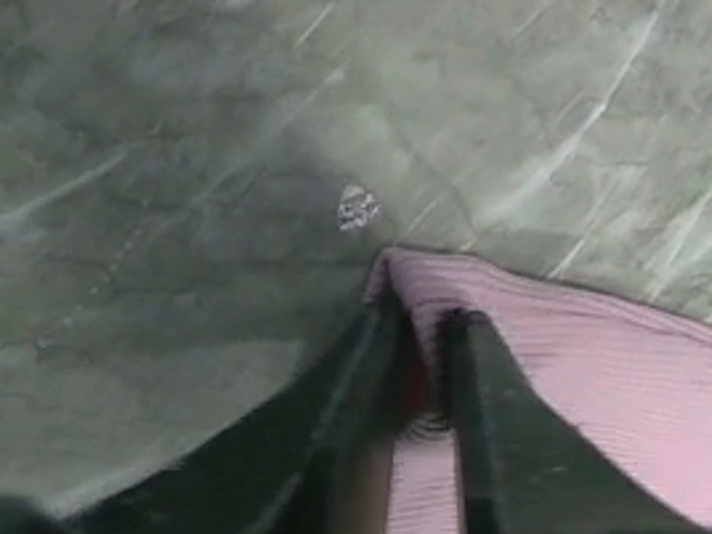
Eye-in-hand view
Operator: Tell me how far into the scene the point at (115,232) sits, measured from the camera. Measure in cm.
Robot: 13 cm
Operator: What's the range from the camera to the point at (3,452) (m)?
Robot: 0.14 m
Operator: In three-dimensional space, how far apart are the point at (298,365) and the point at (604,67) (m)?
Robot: 0.06 m
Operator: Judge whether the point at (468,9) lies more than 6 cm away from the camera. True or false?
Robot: true
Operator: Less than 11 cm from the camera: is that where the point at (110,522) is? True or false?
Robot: true
